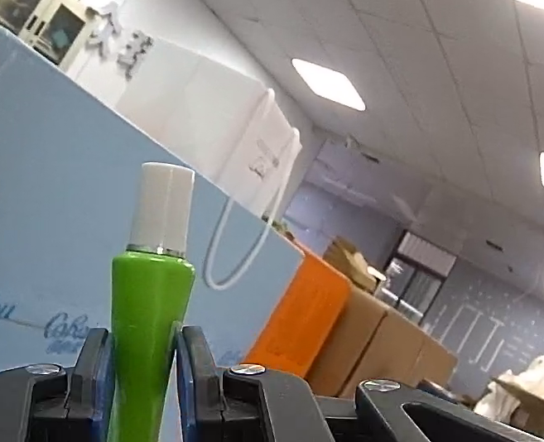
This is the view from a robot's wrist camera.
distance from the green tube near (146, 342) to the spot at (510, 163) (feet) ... 15.7
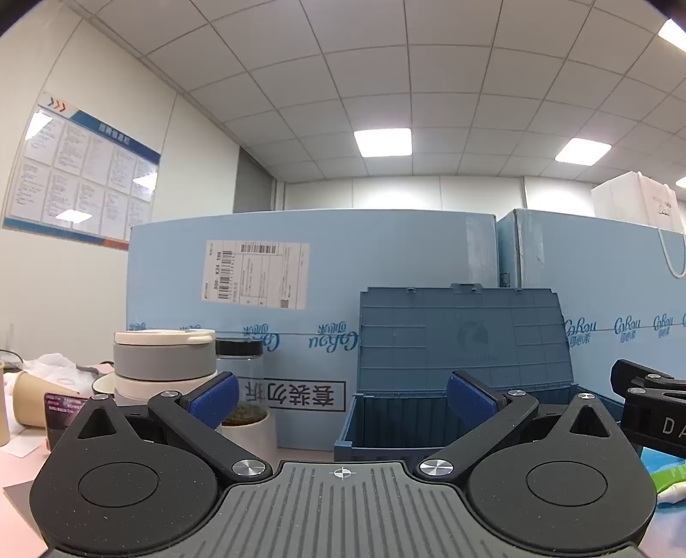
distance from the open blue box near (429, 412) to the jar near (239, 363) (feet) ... 0.6
